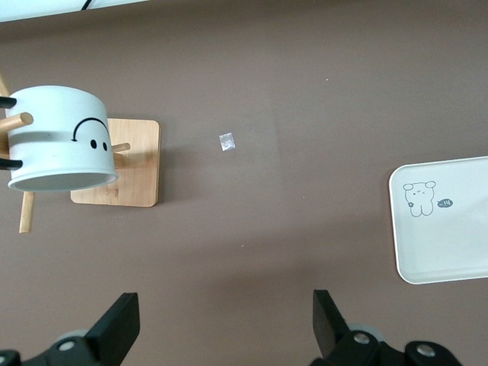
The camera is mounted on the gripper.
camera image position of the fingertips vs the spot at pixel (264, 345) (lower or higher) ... higher
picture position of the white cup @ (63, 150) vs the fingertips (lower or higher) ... higher
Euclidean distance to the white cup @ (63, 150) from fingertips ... 20.8 cm
